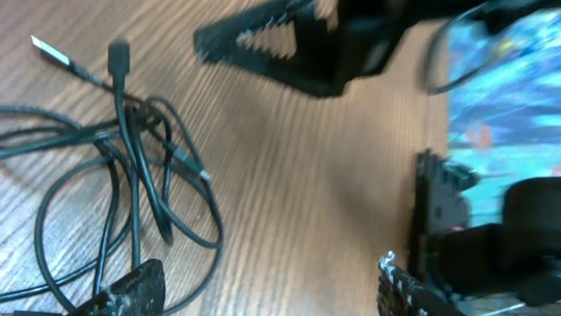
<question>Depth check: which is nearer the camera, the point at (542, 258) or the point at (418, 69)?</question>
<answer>The point at (542, 258)</answer>
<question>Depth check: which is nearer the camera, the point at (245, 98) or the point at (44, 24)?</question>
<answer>The point at (44, 24)</answer>
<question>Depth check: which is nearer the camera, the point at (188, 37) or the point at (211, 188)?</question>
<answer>The point at (211, 188)</answer>
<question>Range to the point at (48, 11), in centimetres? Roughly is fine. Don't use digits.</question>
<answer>Twenty-eight centimetres</answer>
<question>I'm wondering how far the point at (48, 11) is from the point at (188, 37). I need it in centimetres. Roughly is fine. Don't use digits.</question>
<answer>Twelve centimetres</answer>
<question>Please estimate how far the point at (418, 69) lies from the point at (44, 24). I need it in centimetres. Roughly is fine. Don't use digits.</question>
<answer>Fifty centimetres</answer>
